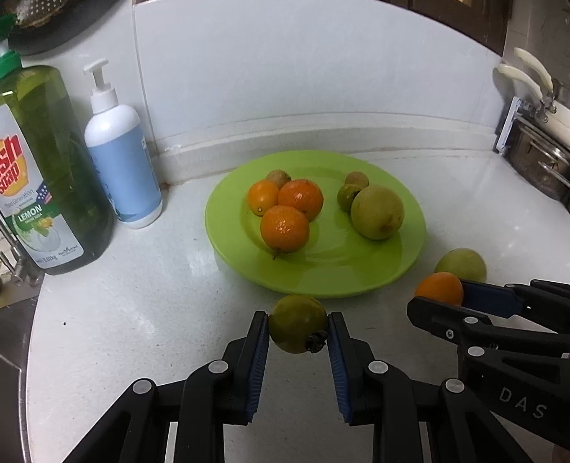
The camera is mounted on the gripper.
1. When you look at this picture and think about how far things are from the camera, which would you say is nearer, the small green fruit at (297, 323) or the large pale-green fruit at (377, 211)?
small green fruit
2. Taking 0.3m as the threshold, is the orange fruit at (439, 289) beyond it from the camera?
no
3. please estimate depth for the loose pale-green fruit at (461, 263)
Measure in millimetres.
171
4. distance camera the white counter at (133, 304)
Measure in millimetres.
190
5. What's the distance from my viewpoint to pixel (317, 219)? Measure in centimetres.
25.7
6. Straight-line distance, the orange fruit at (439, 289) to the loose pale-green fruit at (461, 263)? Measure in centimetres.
6.3
